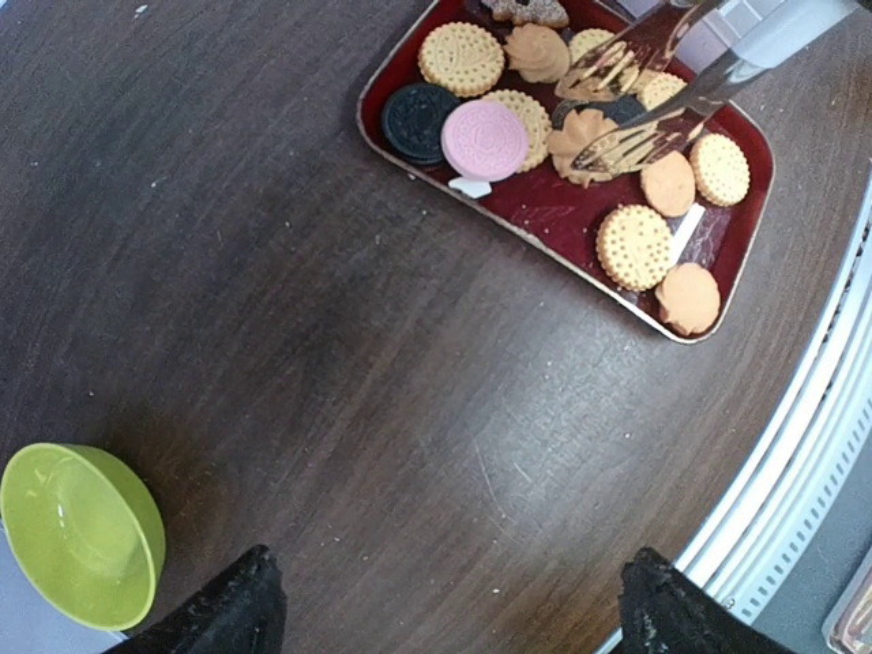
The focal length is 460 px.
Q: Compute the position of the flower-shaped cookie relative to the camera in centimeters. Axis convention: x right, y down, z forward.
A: (7.1, -11.1, 22.3)
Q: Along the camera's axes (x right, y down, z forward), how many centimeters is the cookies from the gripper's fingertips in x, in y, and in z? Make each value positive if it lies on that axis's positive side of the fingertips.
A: (10.3, -10.6, 14.3)
